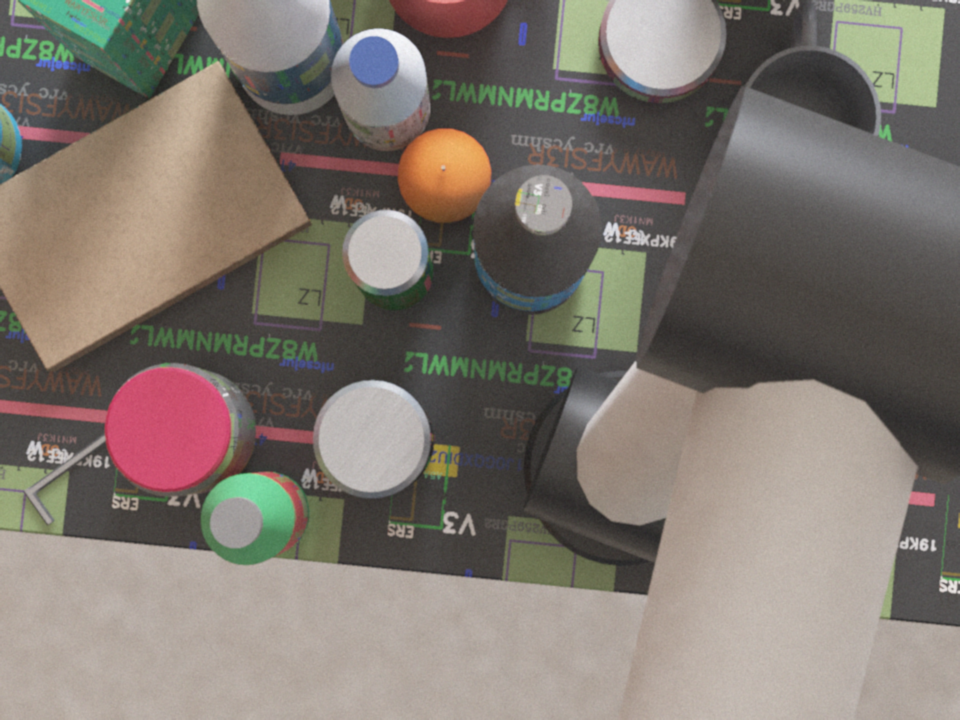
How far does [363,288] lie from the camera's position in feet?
3.908

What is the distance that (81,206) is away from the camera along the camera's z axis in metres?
1.299

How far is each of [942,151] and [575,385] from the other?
0.333 metres

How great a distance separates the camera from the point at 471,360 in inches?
51.96

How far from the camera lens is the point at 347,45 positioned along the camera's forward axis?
3.967ft

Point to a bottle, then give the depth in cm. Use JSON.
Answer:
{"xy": [535, 238], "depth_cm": 106.0}

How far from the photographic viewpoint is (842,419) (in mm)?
597

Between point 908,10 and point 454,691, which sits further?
point 454,691

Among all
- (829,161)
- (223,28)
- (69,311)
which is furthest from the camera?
(69,311)

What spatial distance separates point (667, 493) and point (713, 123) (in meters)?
0.419

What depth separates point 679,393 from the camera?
0.767 meters

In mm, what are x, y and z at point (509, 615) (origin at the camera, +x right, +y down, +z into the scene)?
(34, 296, 2232)

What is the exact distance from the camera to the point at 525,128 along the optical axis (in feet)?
4.355

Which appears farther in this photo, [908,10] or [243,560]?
[908,10]

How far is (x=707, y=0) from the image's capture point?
51.03 inches

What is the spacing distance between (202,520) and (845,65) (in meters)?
0.509

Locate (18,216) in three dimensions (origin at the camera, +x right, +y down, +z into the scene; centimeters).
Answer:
(-31.1, -9.7, 129.8)

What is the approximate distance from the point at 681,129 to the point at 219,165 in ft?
1.041
